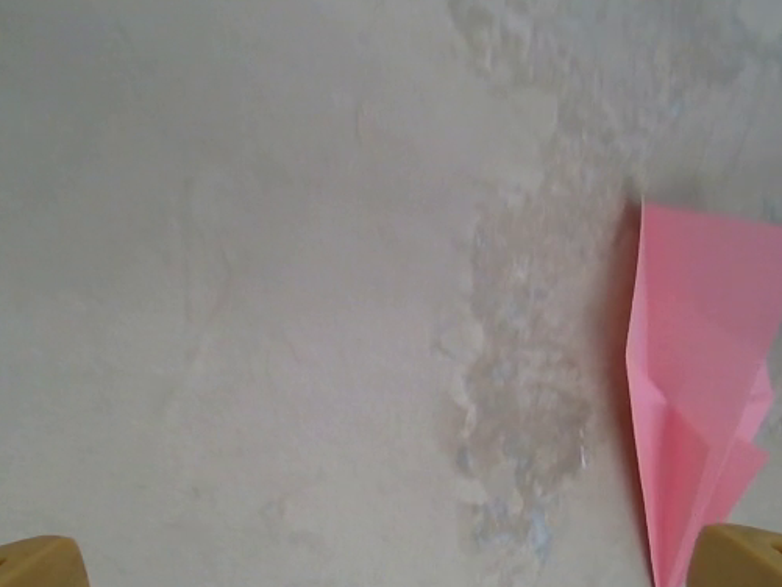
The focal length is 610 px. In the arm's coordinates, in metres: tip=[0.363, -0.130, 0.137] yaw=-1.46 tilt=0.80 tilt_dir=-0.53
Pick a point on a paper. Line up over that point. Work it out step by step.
Paper: at (717, 277)
Spot straight below the gripper: (185, 492)
Error right in the picture ≈ 0.238 m
Error up in the picture ≈ 0.094 m
Picture right, in the arm's axes = (cos(yaw), sin(yaw)) = (cos(-1.46), sin(-1.46)) = (0.111, -0.994)
Picture up, in the arm's axes = (-sin(yaw), cos(yaw)) = (0.994, 0.111)
Move = error right × picture right + error up × picture up = 0.238 × (0.111, -0.994) + 0.094 × (0.994, 0.111) = (0.120, -0.226) m
Target = tip + move = (0.363, -0.130) + (0.120, -0.226) = (0.483, -0.356) m
Distance to move = √(0.120² + (-0.226)²) = 0.256 m
Lined up to begin with (within 0.02 m)? 0.256 ≥ 0.02, so no
